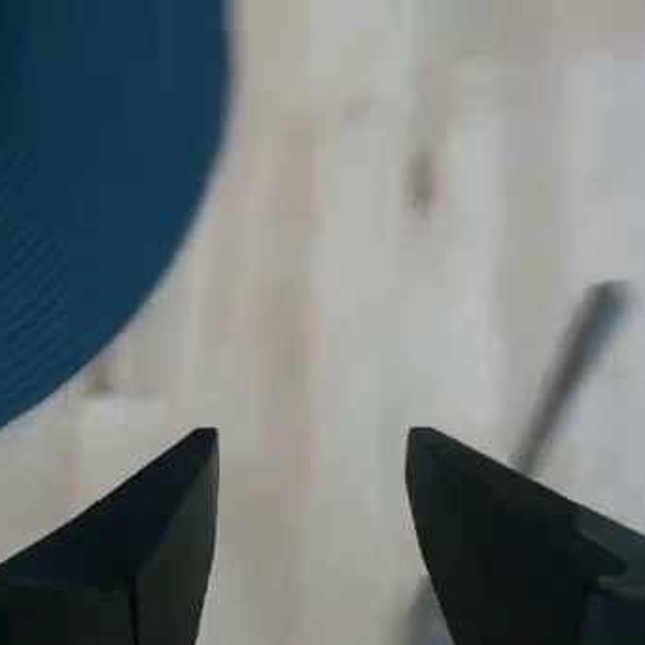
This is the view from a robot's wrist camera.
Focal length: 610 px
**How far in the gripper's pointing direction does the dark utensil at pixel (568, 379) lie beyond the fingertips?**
162 millimetres

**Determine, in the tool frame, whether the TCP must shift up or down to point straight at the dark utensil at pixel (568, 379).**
down

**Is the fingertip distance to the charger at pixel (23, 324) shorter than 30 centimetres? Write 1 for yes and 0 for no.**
1

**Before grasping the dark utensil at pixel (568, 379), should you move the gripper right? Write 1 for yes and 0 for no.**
1

